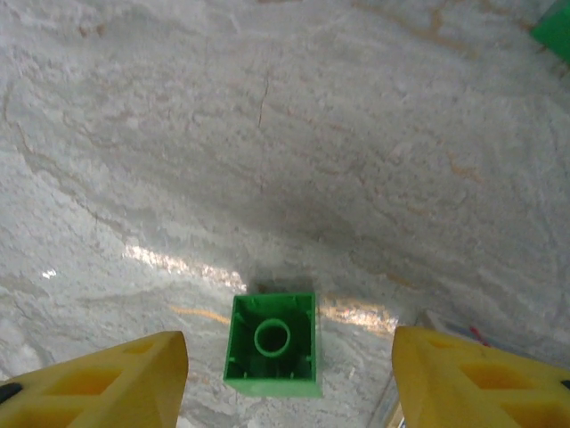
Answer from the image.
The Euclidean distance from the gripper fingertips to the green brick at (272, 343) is 4.5 cm.
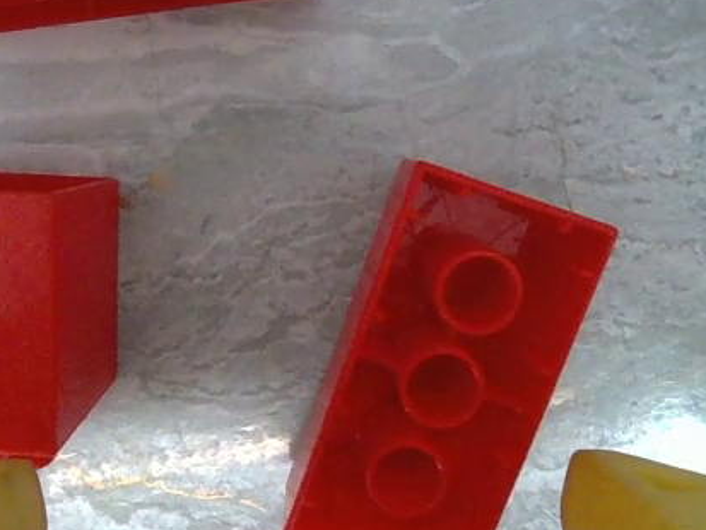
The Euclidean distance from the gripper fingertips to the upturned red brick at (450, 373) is 3.0 cm.
